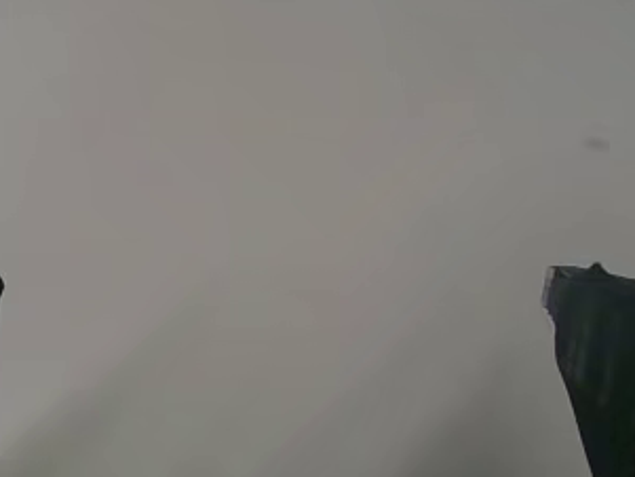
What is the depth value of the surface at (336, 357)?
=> I'd estimate 15.3 cm.
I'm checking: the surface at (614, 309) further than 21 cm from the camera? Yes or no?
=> no
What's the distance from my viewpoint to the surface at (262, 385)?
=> Maybe 14.9 cm.
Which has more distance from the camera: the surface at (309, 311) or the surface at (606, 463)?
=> The surface at (309, 311) is the farther one.
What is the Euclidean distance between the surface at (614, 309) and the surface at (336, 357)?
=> They're about 7.0 cm apart.
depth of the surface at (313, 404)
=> I'd estimate 14.7 cm.
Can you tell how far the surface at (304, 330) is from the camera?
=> I'd say 15.8 cm.
